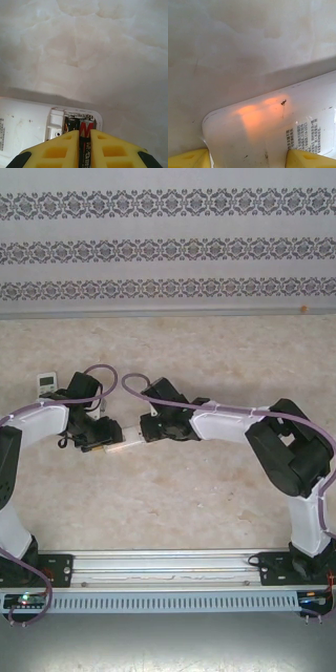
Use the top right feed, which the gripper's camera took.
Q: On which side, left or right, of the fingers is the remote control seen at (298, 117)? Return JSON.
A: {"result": "right"}
